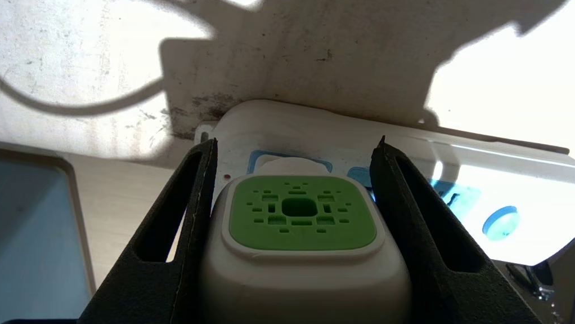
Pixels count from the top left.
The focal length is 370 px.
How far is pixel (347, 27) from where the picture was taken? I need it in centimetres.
~14.3 cm

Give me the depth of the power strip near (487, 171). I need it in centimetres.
~15.0 cm

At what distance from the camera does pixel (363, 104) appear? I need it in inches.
~6.4 in

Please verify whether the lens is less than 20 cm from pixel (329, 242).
Yes

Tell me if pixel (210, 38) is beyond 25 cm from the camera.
No

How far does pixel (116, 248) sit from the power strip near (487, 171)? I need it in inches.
~58.9 in

